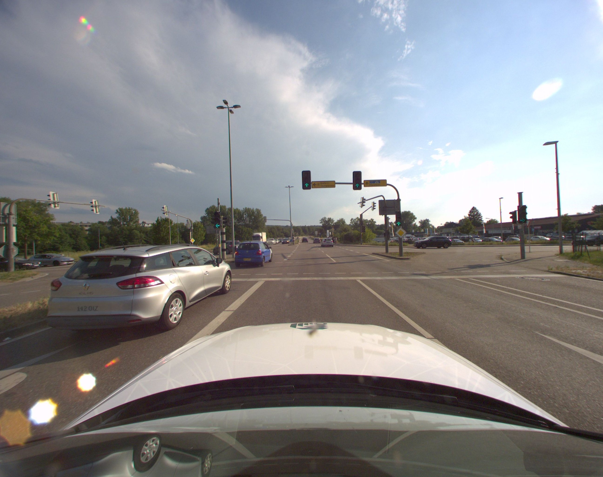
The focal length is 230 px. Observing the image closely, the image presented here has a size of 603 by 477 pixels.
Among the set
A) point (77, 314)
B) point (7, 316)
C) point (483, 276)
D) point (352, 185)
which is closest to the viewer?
point (77, 314)

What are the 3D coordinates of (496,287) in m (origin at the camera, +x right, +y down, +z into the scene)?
(5.63, 1.47, 6.65)

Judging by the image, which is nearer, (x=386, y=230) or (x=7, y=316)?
(x=7, y=316)

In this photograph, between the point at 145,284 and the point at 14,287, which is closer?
the point at 145,284

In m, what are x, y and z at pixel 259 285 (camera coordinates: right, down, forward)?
(-1.55, 1.58, 7.48)

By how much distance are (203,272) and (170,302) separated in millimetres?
1341

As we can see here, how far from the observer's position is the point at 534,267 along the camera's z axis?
10775 millimetres

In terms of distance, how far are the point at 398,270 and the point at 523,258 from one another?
950cm

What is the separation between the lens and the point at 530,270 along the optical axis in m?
9.59

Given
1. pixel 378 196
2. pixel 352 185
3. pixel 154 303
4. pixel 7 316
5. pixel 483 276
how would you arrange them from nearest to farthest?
pixel 154 303, pixel 7 316, pixel 483 276, pixel 352 185, pixel 378 196

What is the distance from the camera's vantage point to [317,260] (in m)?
15.7

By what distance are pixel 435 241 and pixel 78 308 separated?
1339 inches

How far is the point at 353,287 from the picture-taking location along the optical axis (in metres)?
6.98

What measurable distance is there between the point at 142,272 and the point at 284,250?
24893 millimetres

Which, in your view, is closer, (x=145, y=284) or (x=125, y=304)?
(x=125, y=304)

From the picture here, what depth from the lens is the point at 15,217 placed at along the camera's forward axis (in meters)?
16.4

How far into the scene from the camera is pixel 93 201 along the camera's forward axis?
22.4 metres

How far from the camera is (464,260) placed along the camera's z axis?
46.2 ft

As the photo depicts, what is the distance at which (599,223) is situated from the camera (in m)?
40.3

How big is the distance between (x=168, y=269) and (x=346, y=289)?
15.1ft

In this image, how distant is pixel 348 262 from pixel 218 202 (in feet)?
31.3

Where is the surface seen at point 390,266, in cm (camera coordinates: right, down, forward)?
(447, 153, 1195)

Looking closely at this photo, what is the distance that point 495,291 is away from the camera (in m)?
6.15
